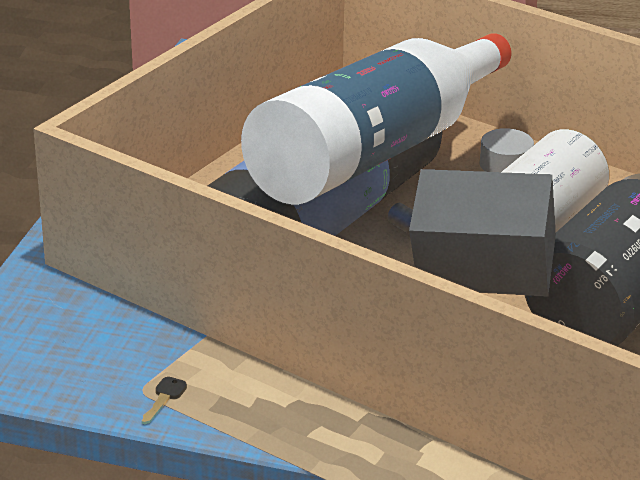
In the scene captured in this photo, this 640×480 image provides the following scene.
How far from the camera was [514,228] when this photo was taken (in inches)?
46.68

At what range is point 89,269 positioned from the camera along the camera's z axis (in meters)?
1.35

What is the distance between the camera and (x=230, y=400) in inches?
48.78

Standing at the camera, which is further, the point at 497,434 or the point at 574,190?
the point at 574,190

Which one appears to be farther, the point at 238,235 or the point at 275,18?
the point at 275,18

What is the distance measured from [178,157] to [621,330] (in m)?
0.41

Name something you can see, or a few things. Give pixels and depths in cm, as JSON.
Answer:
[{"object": "block", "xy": [485, 230], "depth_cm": 118.8}, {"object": "bottle", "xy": [362, 115], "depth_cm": 126.2}]

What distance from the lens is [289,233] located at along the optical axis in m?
1.20

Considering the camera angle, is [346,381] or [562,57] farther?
[562,57]

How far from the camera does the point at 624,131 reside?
148.4 cm

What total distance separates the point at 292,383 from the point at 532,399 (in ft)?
0.64

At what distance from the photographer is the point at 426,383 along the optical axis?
119.1 centimetres

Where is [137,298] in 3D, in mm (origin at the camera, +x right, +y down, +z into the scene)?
(-136, 44, 1331)

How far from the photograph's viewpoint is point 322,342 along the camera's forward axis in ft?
4.04

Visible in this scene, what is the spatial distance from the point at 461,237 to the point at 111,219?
0.27 metres

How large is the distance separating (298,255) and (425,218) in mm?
89

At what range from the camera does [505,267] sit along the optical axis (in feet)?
3.97

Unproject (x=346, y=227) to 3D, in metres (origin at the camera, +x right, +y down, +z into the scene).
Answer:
(0.021, -0.010, 1.422)
